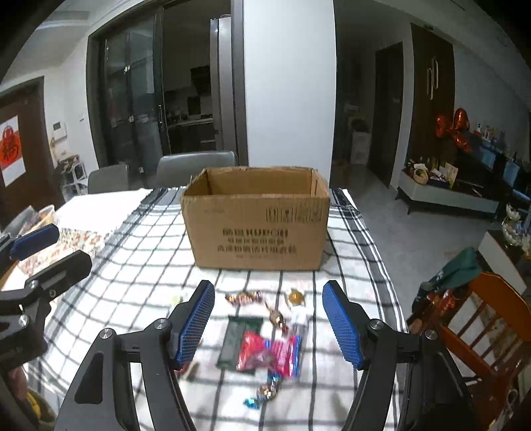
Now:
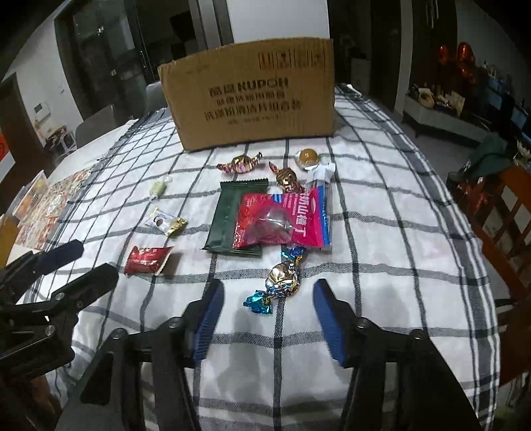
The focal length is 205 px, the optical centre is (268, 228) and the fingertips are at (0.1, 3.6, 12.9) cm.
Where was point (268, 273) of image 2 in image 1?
[258, 387]
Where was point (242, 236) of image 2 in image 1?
[243, 363]
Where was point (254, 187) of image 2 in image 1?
[253, 323]
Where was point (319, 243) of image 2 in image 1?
[291, 375]
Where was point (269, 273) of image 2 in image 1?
[259, 387]
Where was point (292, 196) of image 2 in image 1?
[278, 344]
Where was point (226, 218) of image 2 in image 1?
[232, 345]
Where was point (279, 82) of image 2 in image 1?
[280, 233]
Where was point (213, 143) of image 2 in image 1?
[221, 266]
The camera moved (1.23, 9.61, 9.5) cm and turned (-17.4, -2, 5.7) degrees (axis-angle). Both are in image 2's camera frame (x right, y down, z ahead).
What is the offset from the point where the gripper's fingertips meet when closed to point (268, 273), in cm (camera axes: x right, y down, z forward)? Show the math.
In image 1: (258, 387)
Lens distortion: too large to triangulate
Estimated depth ≈ 16.5 cm
Right of the camera = (x - centre x) · depth / focal length = (268 - 268) · 16.5 / 205 = 0.0 cm
Down from the camera = (y - centre y) · depth / focal length = (273 - 228) · 16.5 / 205 = 3.6 cm
From the fingertips = (right, down, depth) - fingertips = (0.0, 3.6, 16.5) - (0.1, 3.6, 12.9) = (-0.1, 0.0, 3.6) cm
Between the fingers? no
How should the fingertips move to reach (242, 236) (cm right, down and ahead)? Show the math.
In image 1: (243, 363)
Lens distortion: too large to triangulate
Estimated depth ≈ 17.3 cm
Right of the camera = (x - centre x) · depth / focal length = (242 - 268) · 17.3 / 205 = -2.2 cm
Down from the camera = (y - centre y) · depth / focal length = (236 - 228) · 17.3 / 205 = 0.7 cm
From the fingertips = (right, down, depth) - fingertips = (-2.2, 0.7, 17.3) - (0.1, 3.6, 12.9) = (-2.3, -2.9, 4.4) cm
Between the fingers? no
